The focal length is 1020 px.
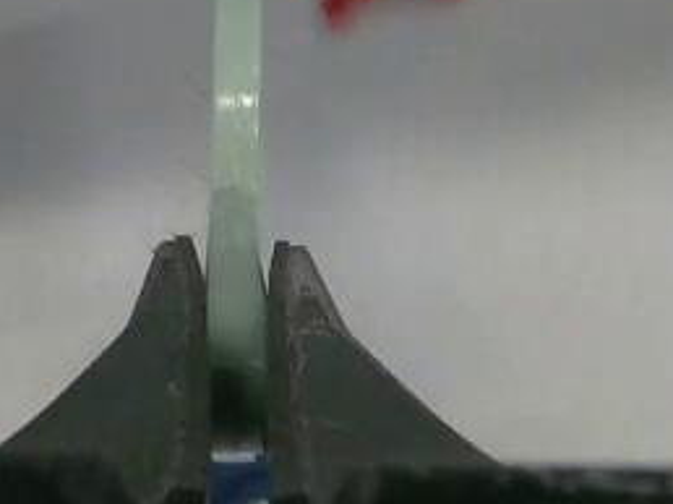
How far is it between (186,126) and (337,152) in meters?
0.060

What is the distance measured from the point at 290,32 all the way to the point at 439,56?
0.056m

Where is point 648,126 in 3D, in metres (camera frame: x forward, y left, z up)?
(0.357, -0.107, 0.044)

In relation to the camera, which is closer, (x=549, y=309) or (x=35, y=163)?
(x=549, y=309)

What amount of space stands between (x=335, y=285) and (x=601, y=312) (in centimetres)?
9.4

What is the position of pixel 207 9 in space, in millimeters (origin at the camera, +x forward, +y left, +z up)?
(381, 49, 93)

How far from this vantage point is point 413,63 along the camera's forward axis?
1.211 ft

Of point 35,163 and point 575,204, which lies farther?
point 35,163

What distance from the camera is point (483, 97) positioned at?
0.366m

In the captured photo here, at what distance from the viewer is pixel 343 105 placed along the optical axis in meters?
0.375

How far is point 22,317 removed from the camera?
404mm

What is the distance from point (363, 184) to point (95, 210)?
0.107 metres

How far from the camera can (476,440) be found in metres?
0.376

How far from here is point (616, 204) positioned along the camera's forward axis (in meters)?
0.361

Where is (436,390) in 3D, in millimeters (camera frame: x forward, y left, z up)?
(377, -35, -49)

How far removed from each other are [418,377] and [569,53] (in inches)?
5.01

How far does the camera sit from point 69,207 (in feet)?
1.302

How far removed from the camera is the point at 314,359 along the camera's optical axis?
0.106 metres

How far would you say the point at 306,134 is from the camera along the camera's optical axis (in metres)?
0.378

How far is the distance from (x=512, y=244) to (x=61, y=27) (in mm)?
193
